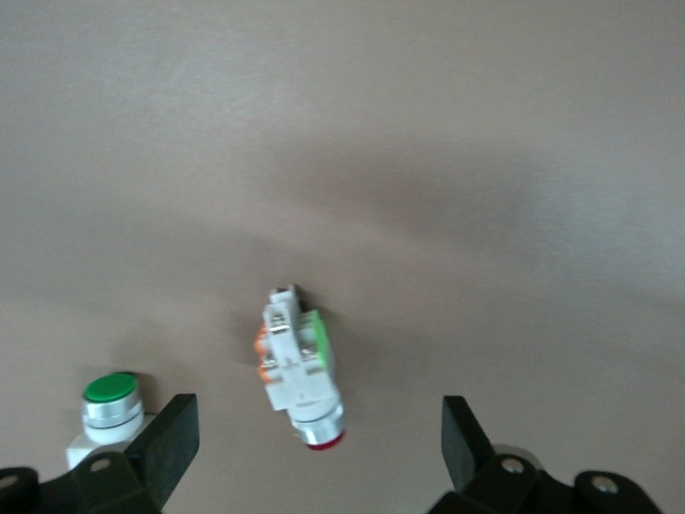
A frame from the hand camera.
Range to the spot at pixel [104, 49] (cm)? Approximately 18.4 centimeters.
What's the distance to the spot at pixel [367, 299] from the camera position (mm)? 222 millimeters.
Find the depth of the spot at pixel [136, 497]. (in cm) It's roughly 8.5 centimeters from the lens.
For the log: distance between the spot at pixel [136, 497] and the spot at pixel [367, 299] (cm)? It comes to 15.0 centimeters.
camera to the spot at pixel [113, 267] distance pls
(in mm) 213 millimeters.
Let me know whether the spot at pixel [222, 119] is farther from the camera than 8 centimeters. Yes
